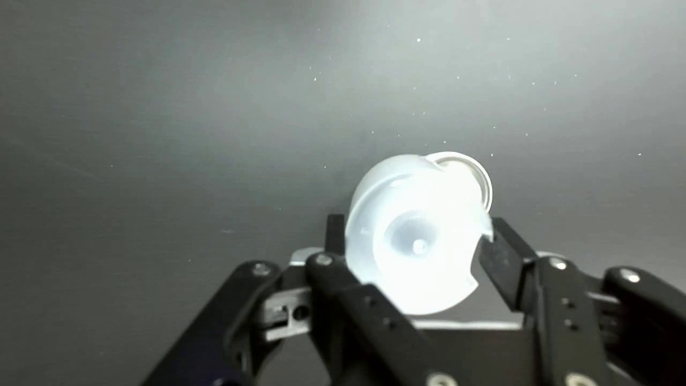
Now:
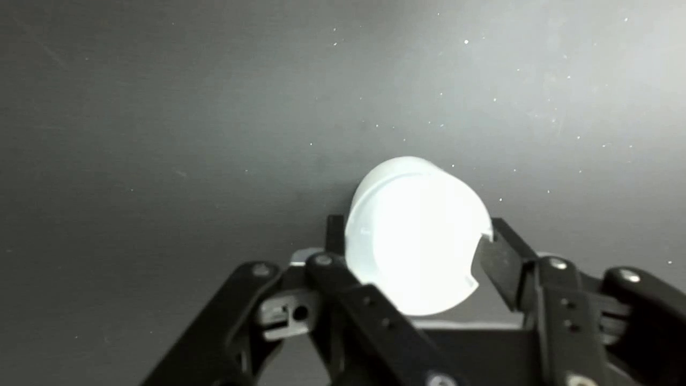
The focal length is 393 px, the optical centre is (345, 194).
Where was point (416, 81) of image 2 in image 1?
[391, 86]
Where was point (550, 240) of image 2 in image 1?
[542, 172]
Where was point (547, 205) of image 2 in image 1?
[530, 145]
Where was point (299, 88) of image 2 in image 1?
[298, 125]
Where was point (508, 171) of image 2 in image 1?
[489, 130]
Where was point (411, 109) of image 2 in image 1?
[395, 109]
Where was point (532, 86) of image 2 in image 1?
[482, 56]
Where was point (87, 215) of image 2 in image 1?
[158, 297]
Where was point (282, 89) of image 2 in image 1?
[285, 131]
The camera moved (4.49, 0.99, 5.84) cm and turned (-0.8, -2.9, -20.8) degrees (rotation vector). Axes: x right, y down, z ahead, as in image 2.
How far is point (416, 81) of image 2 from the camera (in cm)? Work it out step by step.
In image 1: (391, 86)
Lens distortion: small
Without the rotation = (391, 86) rotated by (0.8, 2.9, 20.8) degrees = (448, 106)
Shift in x = 448 - 416 = 32 px
Pixels from centre = 448 - 345 = 103 px
Depth = (focal length * move right - pixels from centre * move ahead) / shift = (393 * 4.49 - 103 * 5.84) / 32 = (1764.57 - 601.52) / 32 = 1163.05 / 32 = 36.3 cm
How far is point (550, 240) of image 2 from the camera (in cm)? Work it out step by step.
In image 1: (542, 172)
Lens distortion: small
Without the rotation = (542, 172) rotated by (0.8, 2.9, 20.8) degrees = (563, 243)
Shift in x = 563 - 550 = 13 px
Pixels from centre = 563 - 345 = 218 px
Depth = (focal length * move right - pixels from centre * move ahead) / shift = (393 * 4.49 - 218 * 5.84) / 13 = (1764.57 - 1273.12) / 13 = 491.45 / 13 = 37.8 cm
